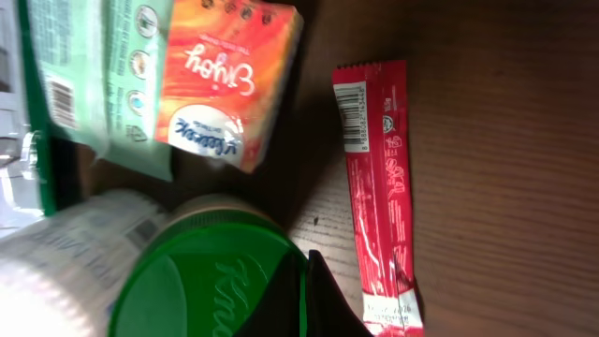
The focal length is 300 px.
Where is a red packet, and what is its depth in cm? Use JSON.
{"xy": [369, 84], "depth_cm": 13.9}
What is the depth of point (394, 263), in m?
0.161
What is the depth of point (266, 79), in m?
0.126
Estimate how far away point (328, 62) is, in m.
0.147
